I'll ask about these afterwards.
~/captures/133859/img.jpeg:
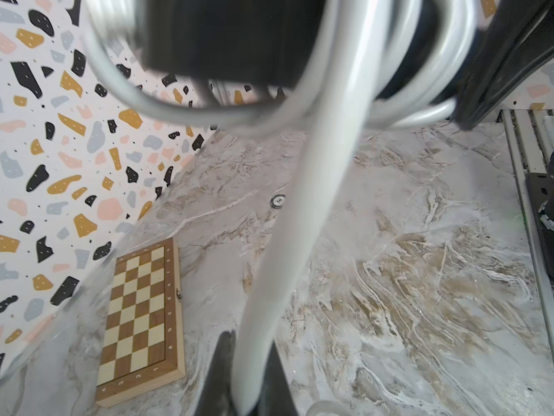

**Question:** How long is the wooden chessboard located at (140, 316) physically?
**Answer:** 236 mm.

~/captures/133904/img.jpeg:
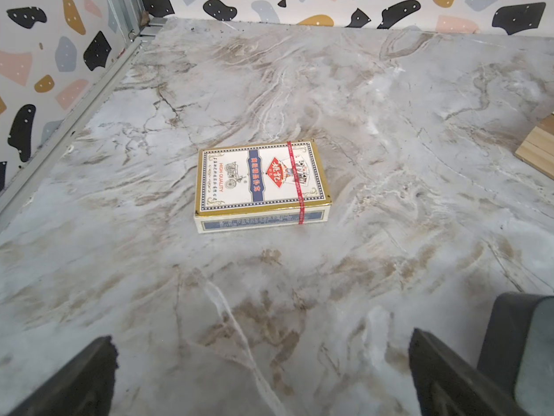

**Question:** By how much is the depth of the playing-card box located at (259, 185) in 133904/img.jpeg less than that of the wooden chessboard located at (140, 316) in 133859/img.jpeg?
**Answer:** 244 mm.

